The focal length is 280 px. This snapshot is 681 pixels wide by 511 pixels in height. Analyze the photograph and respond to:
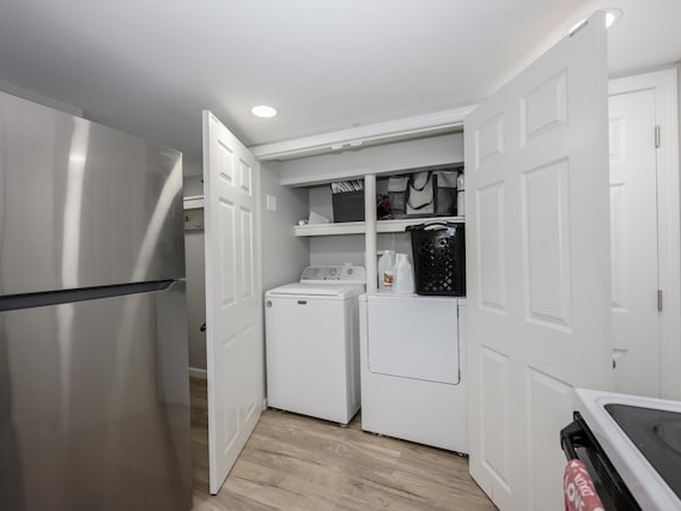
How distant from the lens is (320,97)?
1.62m

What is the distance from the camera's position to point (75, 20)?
3.38ft

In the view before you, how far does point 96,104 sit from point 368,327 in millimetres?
2162

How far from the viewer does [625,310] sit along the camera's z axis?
145 centimetres

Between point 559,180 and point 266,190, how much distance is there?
6.42 feet

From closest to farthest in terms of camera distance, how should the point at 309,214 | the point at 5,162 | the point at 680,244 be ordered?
the point at 5,162 < the point at 680,244 < the point at 309,214

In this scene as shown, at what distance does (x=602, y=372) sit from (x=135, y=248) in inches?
67.8

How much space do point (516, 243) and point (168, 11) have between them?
1605 millimetres

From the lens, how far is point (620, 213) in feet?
4.79

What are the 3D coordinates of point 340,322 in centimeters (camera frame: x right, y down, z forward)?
(0, 49, 209)

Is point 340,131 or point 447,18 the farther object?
point 340,131

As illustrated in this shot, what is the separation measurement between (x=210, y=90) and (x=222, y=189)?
516mm

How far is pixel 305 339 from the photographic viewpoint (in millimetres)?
2198

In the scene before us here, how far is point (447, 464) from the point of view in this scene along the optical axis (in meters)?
1.73

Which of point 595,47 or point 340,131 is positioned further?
point 340,131

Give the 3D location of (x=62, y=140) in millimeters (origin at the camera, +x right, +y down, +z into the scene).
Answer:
(-877, -363, 900)

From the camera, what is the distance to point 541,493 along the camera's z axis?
114 cm

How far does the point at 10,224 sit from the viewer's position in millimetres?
788

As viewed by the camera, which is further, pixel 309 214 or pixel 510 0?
pixel 309 214

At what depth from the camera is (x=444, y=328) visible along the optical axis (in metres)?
1.81

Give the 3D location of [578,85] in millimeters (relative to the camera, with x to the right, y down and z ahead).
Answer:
(815, -581, 972)

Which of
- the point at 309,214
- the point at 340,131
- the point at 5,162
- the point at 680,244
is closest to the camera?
the point at 5,162

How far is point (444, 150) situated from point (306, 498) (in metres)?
2.32
